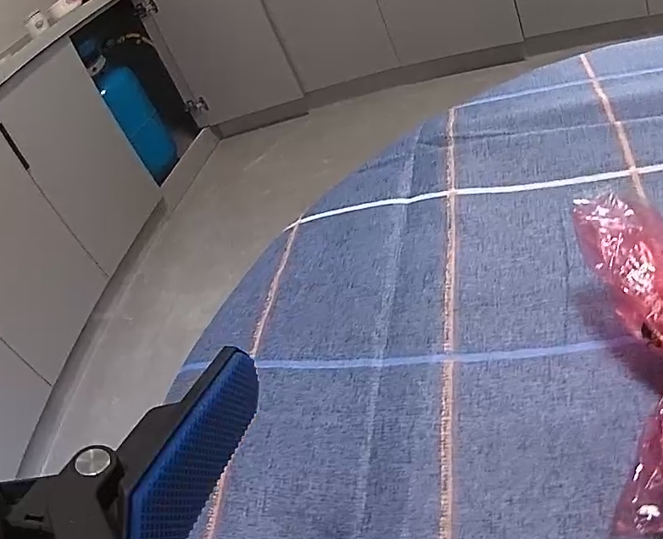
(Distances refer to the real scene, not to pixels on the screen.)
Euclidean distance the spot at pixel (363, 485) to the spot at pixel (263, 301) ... 11.3 centimetres
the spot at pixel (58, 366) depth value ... 131.9 centimetres
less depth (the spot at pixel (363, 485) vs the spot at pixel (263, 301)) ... The spot at pixel (363, 485)
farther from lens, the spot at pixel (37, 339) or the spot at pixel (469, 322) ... The spot at pixel (37, 339)
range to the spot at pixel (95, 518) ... 6.5 centimetres
